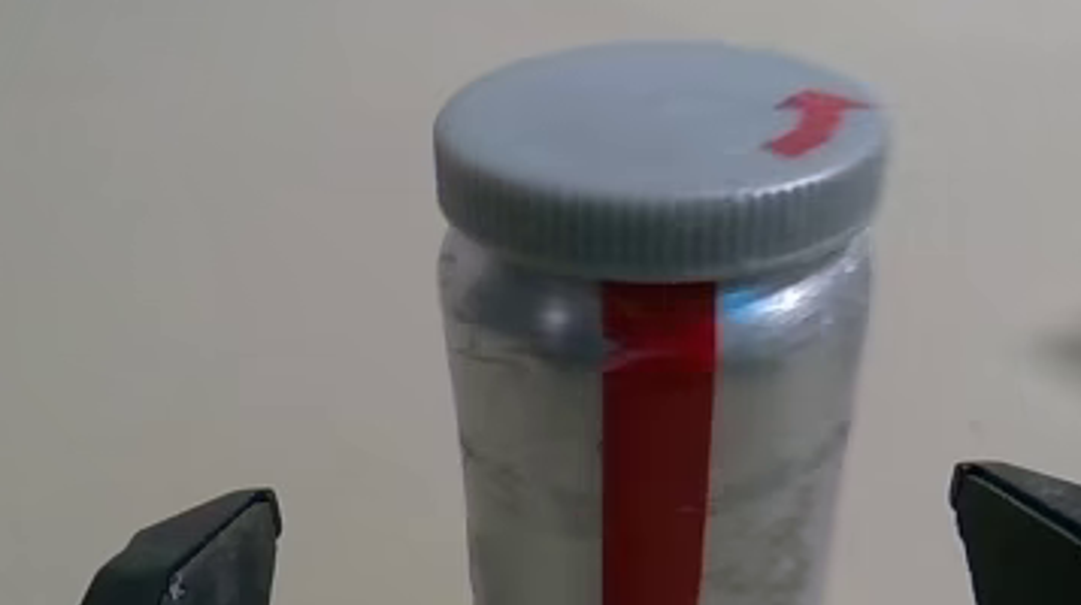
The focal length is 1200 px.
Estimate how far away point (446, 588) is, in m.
0.254
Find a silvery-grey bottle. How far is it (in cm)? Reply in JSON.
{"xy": [661, 198], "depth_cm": 11.7}
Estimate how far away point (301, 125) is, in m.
0.468
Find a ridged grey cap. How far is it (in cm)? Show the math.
Location: (761, 189)
Edge pixels: (437, 161), (882, 161)
Apparent size = 882 - 437 = 445 px
Actual size ≈ 4.7 cm
Depth = focal length * actual size / apparent size = 1200 * 4.7 / 445 = 12.7 cm
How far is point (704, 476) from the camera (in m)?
0.136
